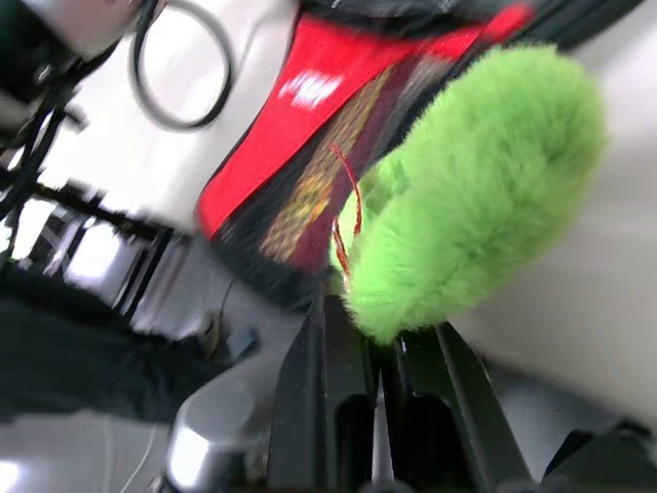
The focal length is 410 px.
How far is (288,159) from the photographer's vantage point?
20.1 cm

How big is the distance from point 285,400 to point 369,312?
1.9 cm

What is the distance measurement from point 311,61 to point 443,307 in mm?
188

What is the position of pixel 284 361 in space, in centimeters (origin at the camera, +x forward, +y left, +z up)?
(6.6, 0.6, -1.9)

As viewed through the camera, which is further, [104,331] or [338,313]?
[104,331]

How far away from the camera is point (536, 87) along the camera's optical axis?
58 millimetres

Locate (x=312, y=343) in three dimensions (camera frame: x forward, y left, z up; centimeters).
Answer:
(6.7, 0.2, -1.6)

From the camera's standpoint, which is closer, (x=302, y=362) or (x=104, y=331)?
(x=302, y=362)

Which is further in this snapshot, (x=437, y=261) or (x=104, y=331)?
(x=104, y=331)

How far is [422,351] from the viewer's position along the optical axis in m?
0.06

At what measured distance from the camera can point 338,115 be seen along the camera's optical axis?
0.19 meters

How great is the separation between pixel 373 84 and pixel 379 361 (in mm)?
149

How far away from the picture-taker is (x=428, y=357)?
6.2 centimetres

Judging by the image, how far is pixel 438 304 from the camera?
0.06 meters

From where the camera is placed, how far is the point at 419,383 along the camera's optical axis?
0.195ft

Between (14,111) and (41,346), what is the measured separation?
870mm

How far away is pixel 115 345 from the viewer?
0.97m

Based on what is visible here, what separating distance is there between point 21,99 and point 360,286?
22.3 cm

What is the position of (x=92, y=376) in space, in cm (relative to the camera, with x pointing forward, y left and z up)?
(92.9, 53.3, -30.1)

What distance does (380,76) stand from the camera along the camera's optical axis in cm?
18.3
